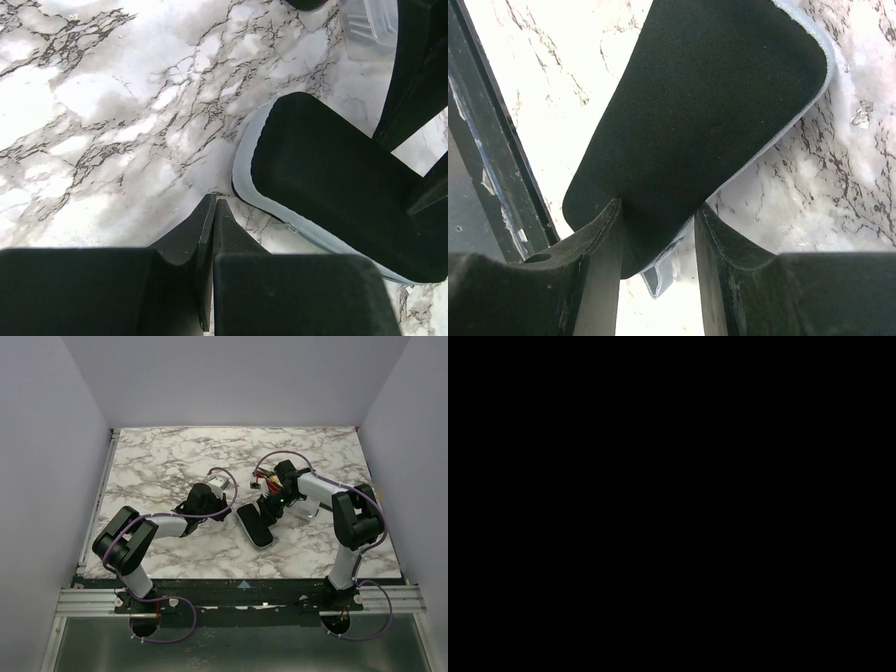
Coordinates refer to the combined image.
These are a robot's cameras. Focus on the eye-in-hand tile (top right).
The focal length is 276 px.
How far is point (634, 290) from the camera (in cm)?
23.8
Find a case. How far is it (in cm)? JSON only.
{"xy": [708, 106], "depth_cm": 10.7}
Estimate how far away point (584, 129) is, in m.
0.220
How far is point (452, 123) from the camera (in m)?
0.356
